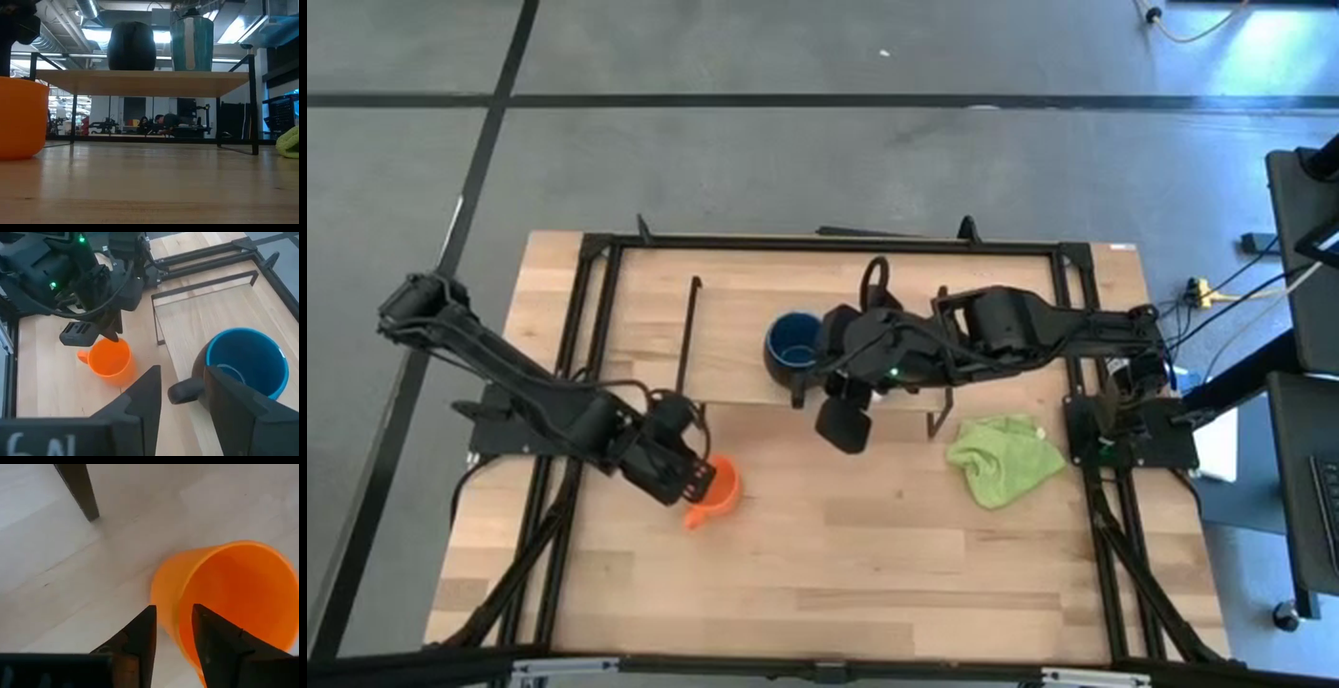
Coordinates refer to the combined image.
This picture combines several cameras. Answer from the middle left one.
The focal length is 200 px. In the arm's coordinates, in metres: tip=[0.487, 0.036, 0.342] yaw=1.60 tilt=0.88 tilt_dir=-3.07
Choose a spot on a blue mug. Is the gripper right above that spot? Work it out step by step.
Blue mug: pixel (245, 369)
Going straight down, the gripper lands at: (175, 439)
Offset right in the image ≈ 0.094 m
Offset up in the image ≈ 0.069 m
Image right, in the arm's axes = (cos(yaw), sin(yaw)) = (cos(1.60), sin(1.60)) = (-0.029, 1.000)
Image up, in the arm's axes = (-sin(yaw), cos(yaw)) = (-1.000, -0.029)
Move = offset right × image right + offset up × image up = 0.094 × (-0.029, 1.000) + 0.069 × (-1.000, -0.029) = (-0.072, 0.092) m
Target = tip + move = (0.487, 0.036) + (-0.072, 0.092) = (0.415, 0.128) m
Distance to move = √((-0.072)² + 0.092²) = 0.117 m
Lined up (within 0.02 m)? 0.117 ≥ 0.02, so no
